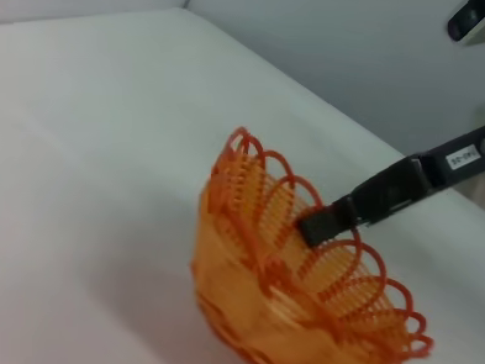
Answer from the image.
**Question:** Pick the farther one: the point at (2, 171) or the point at (420, 231).
**Answer:** point at (420, 231)

**Question:** depth from camera for the point at (80, 178)
Give it in mm.
**Answer:** 481

**Question:** Range to the point at (279, 124)? Give it in mm.
**Answer:** 726

**Question:** I'm checking: the point at (481, 59) further than 300 millimeters from the camera?
**Answer:** Yes.

**Question:** Tell me the distance between the camera and the point at (84, 64). Give it in mm.
**Answer:** 621

**Question:** Depth of the point at (283, 3) from the viewer? Give it in mm.
**Answer:** 870

